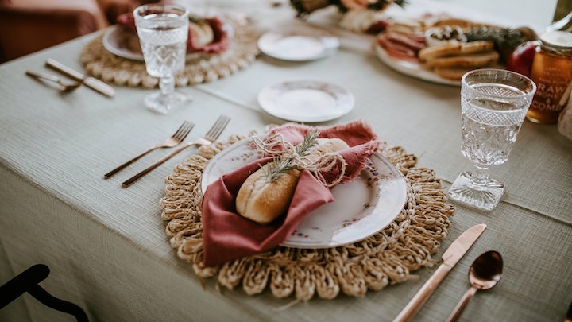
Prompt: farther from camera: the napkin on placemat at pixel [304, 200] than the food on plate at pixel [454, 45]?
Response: No

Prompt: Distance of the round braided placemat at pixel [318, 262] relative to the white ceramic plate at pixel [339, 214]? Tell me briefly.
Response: It comes to 86 mm.

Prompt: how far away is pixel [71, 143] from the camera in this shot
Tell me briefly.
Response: 1116 mm or so.

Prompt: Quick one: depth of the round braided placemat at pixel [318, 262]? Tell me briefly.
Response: The round braided placemat at pixel [318, 262] sits about 873 mm away.

